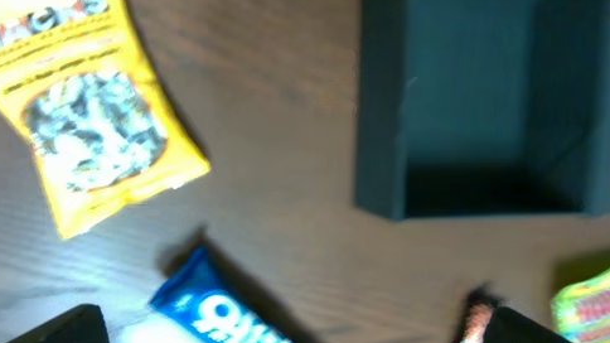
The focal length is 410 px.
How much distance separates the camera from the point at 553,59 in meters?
0.37

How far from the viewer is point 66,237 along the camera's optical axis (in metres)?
0.28

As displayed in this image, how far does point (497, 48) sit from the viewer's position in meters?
0.39

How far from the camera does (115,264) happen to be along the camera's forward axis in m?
0.31

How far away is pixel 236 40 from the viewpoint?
0.32m

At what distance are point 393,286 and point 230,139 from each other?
0.665 feet

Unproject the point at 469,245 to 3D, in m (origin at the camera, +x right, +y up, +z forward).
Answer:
(0.160, -0.072, 0.403)

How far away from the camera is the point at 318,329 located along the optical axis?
0.36 metres

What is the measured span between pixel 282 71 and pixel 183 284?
182mm

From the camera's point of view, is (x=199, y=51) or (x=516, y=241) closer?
(x=199, y=51)

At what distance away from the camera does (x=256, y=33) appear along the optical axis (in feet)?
1.06

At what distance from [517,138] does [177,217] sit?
0.33 m

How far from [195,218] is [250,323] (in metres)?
0.09

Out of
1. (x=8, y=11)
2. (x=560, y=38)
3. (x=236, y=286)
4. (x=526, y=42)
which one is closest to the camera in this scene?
(x=8, y=11)

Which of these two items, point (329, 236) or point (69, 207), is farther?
point (329, 236)

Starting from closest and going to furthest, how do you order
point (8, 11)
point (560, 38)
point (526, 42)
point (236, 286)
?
1. point (8, 11)
2. point (236, 286)
3. point (560, 38)
4. point (526, 42)

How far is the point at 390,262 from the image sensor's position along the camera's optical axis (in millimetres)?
378

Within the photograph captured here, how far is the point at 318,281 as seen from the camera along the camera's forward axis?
358 millimetres

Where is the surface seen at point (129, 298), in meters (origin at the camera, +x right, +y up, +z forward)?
(-0.137, -0.099, 0.311)

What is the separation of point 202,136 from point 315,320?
188 millimetres

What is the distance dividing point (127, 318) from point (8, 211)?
0.12 m

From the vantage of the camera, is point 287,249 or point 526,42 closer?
point 287,249

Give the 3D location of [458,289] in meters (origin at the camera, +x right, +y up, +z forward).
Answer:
(0.150, -0.116, 0.403)
